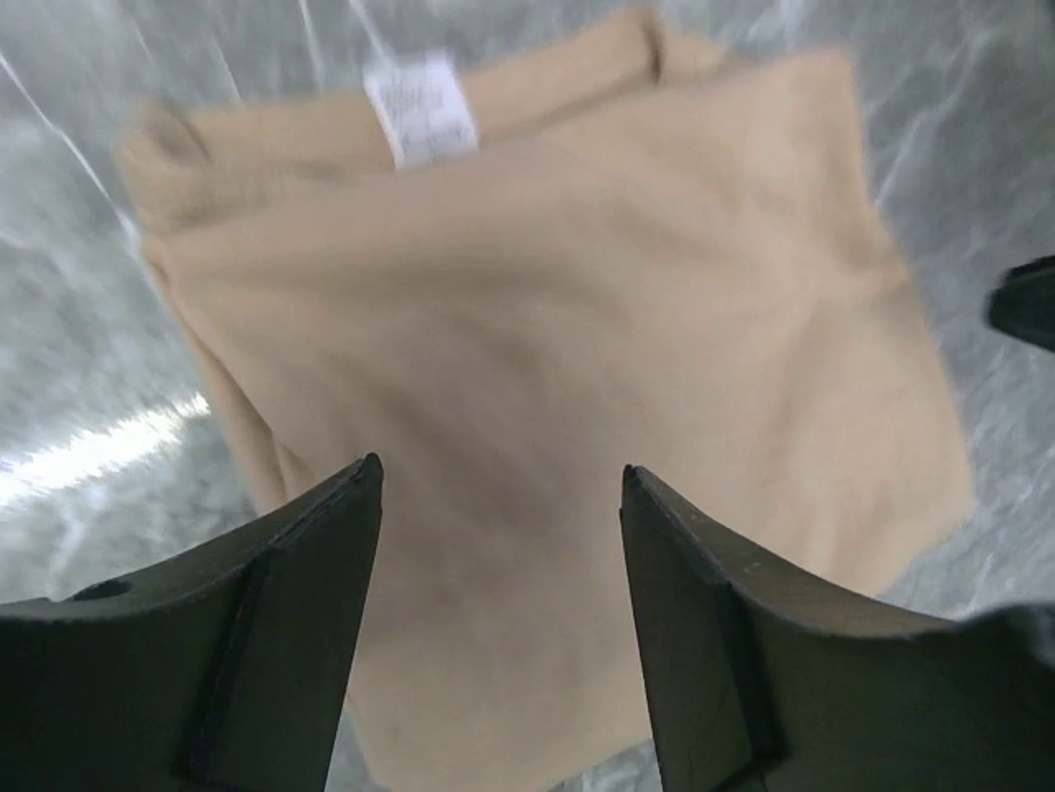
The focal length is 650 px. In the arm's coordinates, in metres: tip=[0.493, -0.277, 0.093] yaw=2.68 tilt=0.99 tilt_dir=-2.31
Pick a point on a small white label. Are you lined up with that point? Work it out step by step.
Small white label: pixel (416, 94)
Spot straight below the gripper: (442, 465)
Gap right in the picture ≈ -0.007 m
Gap up in the picture ≈ 0.123 m
Picture right, in the arm's axes = (cos(yaw), sin(yaw)) = (cos(2.68), sin(2.68)) = (-0.895, 0.445)
Picture up, in the arm's axes = (-sin(yaw), cos(yaw)) = (-0.445, -0.895)
Move = gap right * picture right + gap up * picture up = -0.007 * (-0.895, 0.445) + 0.123 * (-0.445, -0.895) = (-0.048, -0.113) m
New position = tip + move = (0.493, -0.277) + (-0.048, -0.113) = (0.445, -0.390) m
Length of the move = sqrt((-0.048)^2 + (-0.113)^2) = 0.123 m
Lined up (within 0.02 m)? 0.123 >= 0.02, so no
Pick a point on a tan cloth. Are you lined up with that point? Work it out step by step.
Tan cloth: pixel (661, 281)
Spot straight below the gripper: (442, 465)
Gap right in the picture ≈ 0.074 m
Gap up in the picture ≈ 0.062 m
Picture right, in the arm's axes = (cos(yaw), sin(yaw)) = (cos(2.68), sin(2.68)) = (-0.895, 0.445)
Picture up, in the arm's axes = (-sin(yaw), cos(yaw)) = (-0.445, -0.895)
Move = gap right * picture right + gap up * picture up = 0.074 * (-0.895, 0.445) + 0.062 * (-0.445, -0.895) = (-0.094, -0.023) m
New position = tip + move = (0.493, -0.277) + (-0.094, -0.023) = (0.399, -0.300) m
Length of the move = sqrt((-0.094)^2 + (-0.023)^2) = 0.097 m
Lined up (within 0.02 m)? 0.097 >= 0.02, so no
